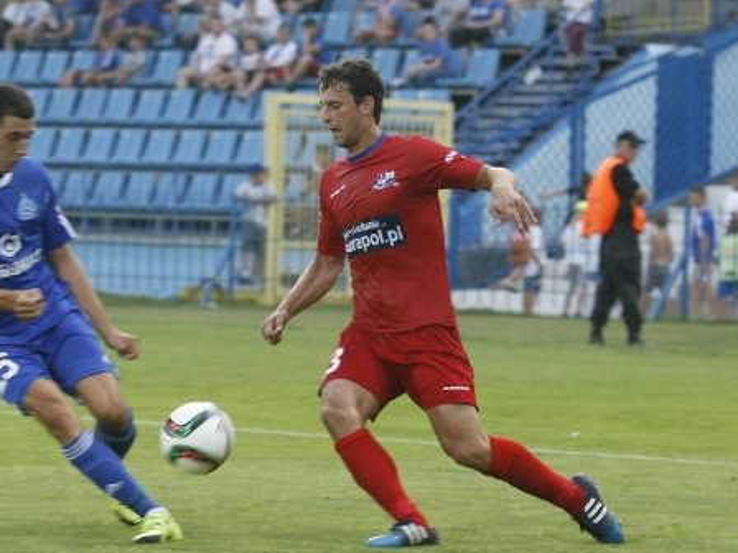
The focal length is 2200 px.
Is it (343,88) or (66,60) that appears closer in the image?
(343,88)

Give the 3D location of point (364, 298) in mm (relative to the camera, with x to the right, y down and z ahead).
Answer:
(-17, 94, 9329)

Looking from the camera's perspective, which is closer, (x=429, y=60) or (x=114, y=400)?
(x=114, y=400)

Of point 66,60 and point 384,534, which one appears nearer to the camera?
point 384,534

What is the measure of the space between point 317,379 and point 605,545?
31.3 feet

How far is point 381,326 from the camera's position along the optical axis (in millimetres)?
9228

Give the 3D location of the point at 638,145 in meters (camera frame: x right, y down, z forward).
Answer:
(2.71, -1.32, 22.17)

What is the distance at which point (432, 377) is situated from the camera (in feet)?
29.9

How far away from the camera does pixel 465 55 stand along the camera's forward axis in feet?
108

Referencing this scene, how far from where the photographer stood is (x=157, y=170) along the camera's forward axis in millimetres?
32767

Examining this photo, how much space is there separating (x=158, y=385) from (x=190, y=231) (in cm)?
1278

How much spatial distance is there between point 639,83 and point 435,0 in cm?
428

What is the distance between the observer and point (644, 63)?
102ft

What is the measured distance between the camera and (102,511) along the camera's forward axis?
10.2m

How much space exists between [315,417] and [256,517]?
5.88 metres

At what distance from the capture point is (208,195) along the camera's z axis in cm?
3190

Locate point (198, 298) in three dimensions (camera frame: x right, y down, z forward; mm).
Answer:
(-2301, 300, 29666)

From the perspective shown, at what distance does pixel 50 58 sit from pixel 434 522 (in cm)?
2890

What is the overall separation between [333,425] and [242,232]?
20.5m

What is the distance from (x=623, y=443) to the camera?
1438 centimetres

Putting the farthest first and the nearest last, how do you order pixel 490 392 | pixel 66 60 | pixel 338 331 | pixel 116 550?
pixel 66 60 → pixel 338 331 → pixel 490 392 → pixel 116 550

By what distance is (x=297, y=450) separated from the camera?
13.7 metres

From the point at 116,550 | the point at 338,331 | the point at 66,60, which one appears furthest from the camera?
the point at 66,60
